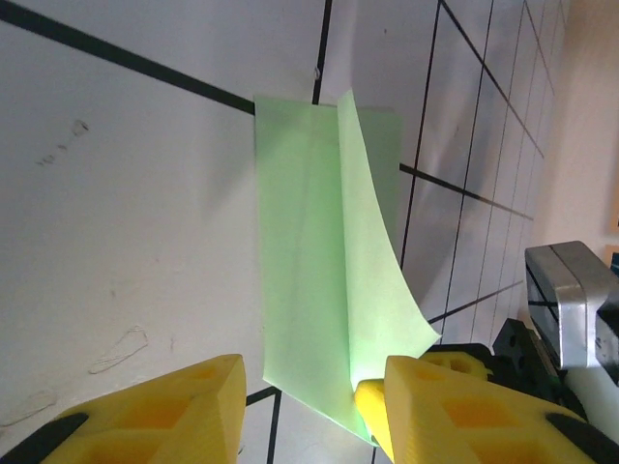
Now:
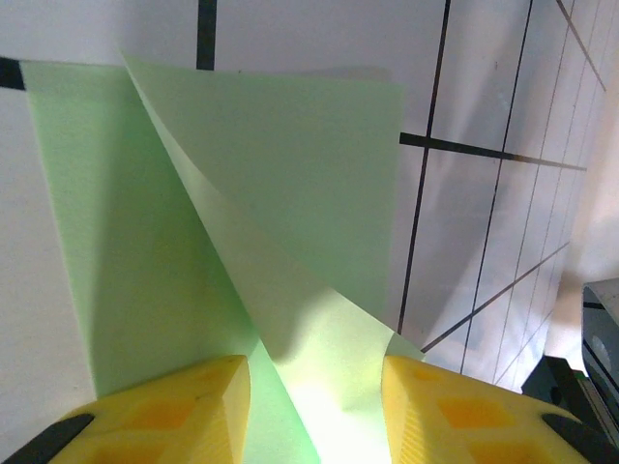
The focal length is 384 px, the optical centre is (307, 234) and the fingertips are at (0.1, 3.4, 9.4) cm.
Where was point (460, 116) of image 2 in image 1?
[435, 159]
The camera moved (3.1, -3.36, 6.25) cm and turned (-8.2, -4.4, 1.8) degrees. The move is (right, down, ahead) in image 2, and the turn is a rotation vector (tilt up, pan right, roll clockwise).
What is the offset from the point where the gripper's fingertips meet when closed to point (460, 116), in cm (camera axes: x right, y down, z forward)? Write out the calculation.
In image 1: (435, 159)
Lens distortion: small
Corrected for the turn = (435, 159) rotated by (8.2, 4.4, -1.8) degrees = (471, 92)
Parallax in y = 92 - 116 = -24 px
Pixels from centre = 92 - 234 = -142 px
Depth = (focal length × move down - pixels from centre × move ahead) / parallax = (384 × (-3.36) - (-142) × 6.25) / (-24) = (-1290.24 - (-887.5)) / (-24) = -402.74 / (-24) = 16.8 cm
Right of the camera = (x - centre x) × depth / focal length = (460 - 307) × 16.8 / 384 = 6.7 cm
Down from the camera = (y - centre y) × depth / focal length = (116 - 234) × 16.8 / 384 = -5.2 cm
Offset = (right, down, depth) - fingertips = (6.7, -5.2, 16.8) - (0.1, 3.4, 9.4) = (6.6, -8.6, 7.4) cm
Would the fingertips close on that exact spot? no
